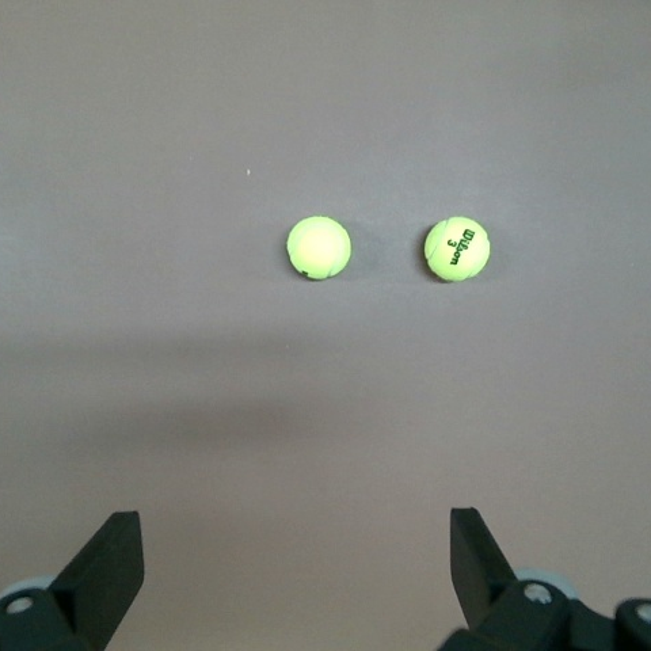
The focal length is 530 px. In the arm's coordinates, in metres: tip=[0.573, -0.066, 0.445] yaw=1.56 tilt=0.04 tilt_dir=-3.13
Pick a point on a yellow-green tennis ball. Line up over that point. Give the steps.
Yellow-green tennis ball: at (318, 244)
Going straight down, the gripper lands at: (318, 349)
Error right in the picture ≈ 0.002 m
Error up in the picture ≈ 0.115 m
Picture right, in the arm's axes = (cos(yaw), sin(yaw)) = (cos(1.56), sin(1.56)) = (0.011, 1.000)
Picture up, in the arm's axes = (-sin(yaw), cos(yaw)) = (-1.000, 0.011)
Move = error right × picture right + error up × picture up = 0.002 × (0.011, 1.000) + 0.115 × (-1.000, 0.011) = (-0.115, 0.003) m
Target = tip + move = (0.573, -0.066) + (-0.115, 0.003) = (0.458, -0.063) m
Length of the move = √((-0.115)² + 0.003²) = 0.115 m
Lined up to begin with (within 0.02 m)? 0.115 ≥ 0.02, so no
